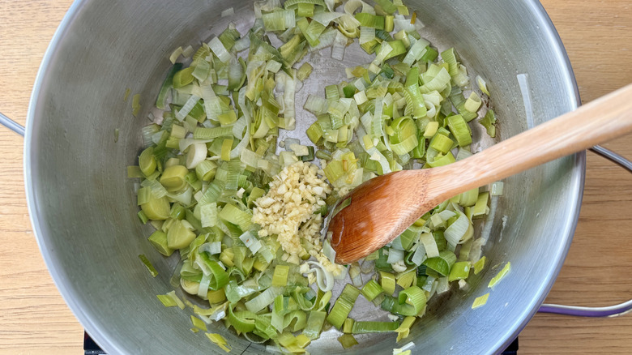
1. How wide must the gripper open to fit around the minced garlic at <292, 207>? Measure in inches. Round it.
2
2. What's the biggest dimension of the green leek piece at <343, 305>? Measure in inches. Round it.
1
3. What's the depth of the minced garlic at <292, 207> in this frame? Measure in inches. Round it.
12
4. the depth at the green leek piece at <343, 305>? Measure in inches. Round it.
13
